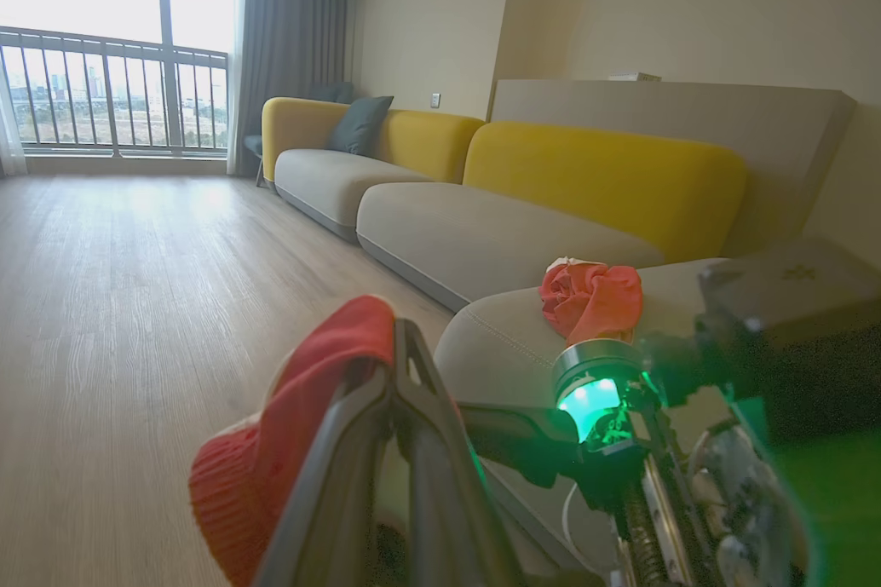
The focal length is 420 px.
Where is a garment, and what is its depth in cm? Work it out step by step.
Position in the image: (593, 296)
Edges: (541, 297), (641, 312)
Apparent size = √((641 - 541)² + (312 - 297)²) = 101 px
True size ≈ 14.4 cm
Distance from the camera = focal length × true size / apparent size = 420 × 14.4 / 101 = 59.9 cm
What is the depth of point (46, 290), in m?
1.365
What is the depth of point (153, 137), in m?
3.384
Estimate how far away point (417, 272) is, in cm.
156.4
